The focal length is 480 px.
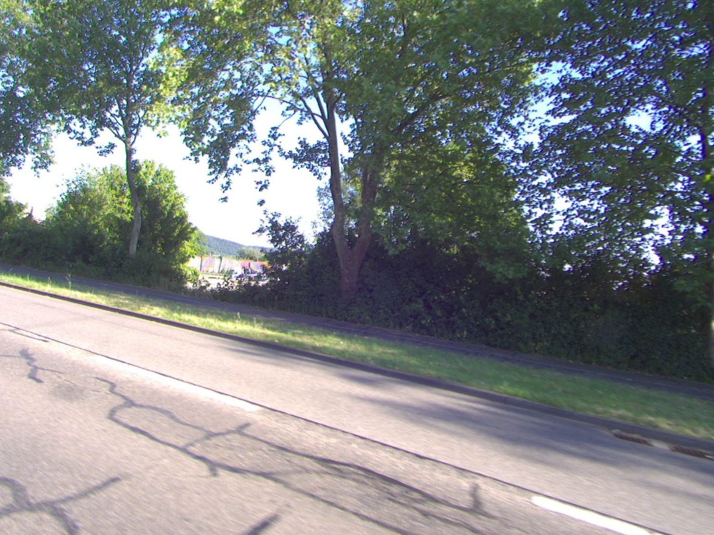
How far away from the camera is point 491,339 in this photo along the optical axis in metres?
15.9

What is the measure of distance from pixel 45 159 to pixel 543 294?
108ft

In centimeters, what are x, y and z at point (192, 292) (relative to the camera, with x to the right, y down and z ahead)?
(-726, 107, 2064)

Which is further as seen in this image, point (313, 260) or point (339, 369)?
point (313, 260)

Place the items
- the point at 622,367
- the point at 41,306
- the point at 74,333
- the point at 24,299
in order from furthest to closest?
1. the point at 622,367
2. the point at 24,299
3. the point at 41,306
4. the point at 74,333

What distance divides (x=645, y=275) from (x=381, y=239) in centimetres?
880

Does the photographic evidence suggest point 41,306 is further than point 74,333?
Yes

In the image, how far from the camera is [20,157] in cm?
3000

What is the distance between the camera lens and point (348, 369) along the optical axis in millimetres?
8842

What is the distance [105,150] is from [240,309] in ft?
36.9

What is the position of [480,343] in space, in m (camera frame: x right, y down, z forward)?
(4.08, 2.43, 16.10)

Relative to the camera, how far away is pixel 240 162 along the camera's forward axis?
1773 centimetres

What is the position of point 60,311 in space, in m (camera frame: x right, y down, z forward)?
(-7.08, 1.02, 11.03)

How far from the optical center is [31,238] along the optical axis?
24804mm

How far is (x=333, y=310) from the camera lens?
17.9 meters

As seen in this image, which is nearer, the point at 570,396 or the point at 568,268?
the point at 570,396

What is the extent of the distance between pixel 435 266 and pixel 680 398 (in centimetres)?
809

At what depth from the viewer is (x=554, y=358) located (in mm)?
15075

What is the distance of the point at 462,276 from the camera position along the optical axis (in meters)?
17.5

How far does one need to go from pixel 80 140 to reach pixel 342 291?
1535 centimetres

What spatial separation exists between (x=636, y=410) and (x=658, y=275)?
8.44m

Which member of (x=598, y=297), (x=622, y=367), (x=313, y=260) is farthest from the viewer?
(x=313, y=260)

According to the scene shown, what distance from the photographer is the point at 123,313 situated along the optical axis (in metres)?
12.0
